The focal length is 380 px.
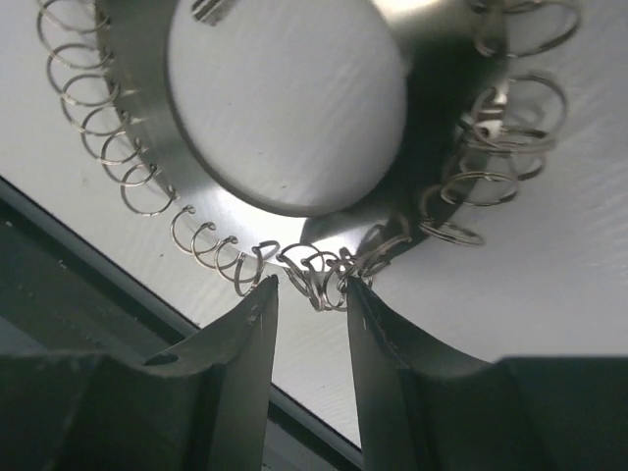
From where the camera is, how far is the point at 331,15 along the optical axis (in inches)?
4.30

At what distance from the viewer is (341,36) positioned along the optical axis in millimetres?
112

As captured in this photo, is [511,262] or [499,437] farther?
[511,262]

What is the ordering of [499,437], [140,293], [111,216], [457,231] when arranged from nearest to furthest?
[499,437] < [457,231] < [111,216] < [140,293]

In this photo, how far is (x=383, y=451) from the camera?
81 mm

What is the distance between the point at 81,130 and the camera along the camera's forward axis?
170 mm

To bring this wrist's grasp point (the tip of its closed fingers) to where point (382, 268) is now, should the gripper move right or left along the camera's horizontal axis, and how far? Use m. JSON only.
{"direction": "right", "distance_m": 0.029}

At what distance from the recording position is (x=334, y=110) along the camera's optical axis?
126 millimetres

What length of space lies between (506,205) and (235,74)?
3.97 inches

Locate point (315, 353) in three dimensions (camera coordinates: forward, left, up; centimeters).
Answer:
(20.8, 0.0, -6.2)

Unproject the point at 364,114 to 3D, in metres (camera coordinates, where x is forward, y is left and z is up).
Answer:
(0.123, -0.016, 0.041)

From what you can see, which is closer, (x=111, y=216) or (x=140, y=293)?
(x=111, y=216)

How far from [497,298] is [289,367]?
0.127m

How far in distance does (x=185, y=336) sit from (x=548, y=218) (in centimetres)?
22.0

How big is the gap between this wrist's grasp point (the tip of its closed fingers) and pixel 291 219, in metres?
0.029

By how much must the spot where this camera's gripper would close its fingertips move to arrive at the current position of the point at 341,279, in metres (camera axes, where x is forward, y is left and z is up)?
(0.016, -0.013, 0.001)

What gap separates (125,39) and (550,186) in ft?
0.498

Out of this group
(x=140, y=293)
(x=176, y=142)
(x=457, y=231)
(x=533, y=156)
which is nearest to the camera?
(x=533, y=156)

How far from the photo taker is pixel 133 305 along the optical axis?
249 millimetres

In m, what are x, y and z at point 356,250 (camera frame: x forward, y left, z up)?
(0.155, -0.017, -0.004)

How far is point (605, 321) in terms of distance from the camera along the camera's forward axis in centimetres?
13.6

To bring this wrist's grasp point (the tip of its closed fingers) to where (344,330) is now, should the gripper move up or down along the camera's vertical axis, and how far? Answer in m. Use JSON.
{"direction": "down", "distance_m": 0.026}

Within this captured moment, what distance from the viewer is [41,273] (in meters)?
0.256

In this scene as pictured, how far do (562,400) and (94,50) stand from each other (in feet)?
0.574

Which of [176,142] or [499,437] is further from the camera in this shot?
[176,142]

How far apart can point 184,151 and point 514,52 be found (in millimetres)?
121

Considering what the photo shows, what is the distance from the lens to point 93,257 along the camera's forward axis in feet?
0.767
